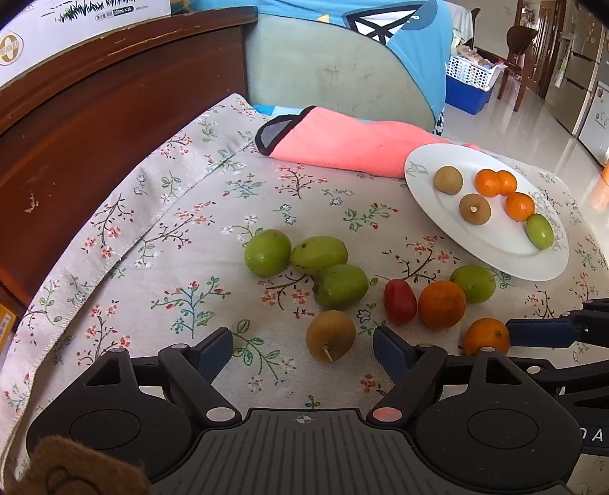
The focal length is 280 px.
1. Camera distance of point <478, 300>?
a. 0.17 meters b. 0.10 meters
a.
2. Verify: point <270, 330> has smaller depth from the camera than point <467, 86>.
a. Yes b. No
a.
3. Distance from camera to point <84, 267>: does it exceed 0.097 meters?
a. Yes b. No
a.
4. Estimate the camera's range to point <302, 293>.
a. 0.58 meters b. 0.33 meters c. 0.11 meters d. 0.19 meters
d.
